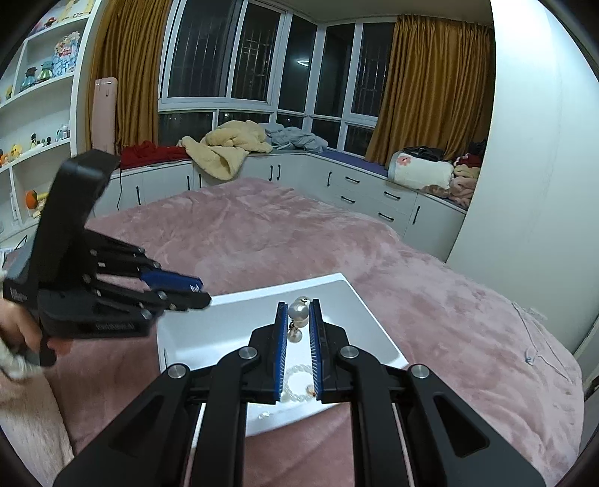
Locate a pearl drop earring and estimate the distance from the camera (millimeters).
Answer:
(298, 314), 116 millimeters

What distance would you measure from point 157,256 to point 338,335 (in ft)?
1.93

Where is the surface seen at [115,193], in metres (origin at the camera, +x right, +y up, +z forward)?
(-1.070, 0.323, 0.994)

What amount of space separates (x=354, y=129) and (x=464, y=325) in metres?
2.31

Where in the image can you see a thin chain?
[532,337]

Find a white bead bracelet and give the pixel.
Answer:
[296,384]

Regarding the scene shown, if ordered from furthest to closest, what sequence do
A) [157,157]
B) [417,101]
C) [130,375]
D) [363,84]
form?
[363,84]
[417,101]
[157,157]
[130,375]

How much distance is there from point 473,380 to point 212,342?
496 mm

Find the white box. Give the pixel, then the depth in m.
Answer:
(378, 330), 0.297 m

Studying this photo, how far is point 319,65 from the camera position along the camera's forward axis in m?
2.12

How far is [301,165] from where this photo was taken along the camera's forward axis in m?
2.00

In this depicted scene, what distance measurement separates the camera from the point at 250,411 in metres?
0.26

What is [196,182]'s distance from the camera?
1.38 meters

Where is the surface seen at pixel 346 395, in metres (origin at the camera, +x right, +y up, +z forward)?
(0.015, -0.047, 0.063)

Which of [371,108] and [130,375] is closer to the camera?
[130,375]

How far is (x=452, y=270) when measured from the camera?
64.1 cm

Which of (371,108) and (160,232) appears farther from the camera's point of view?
(371,108)

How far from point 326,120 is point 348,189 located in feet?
3.96

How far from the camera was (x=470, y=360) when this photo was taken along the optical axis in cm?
34.1

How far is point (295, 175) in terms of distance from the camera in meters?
2.01

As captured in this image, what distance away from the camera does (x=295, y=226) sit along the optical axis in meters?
0.68
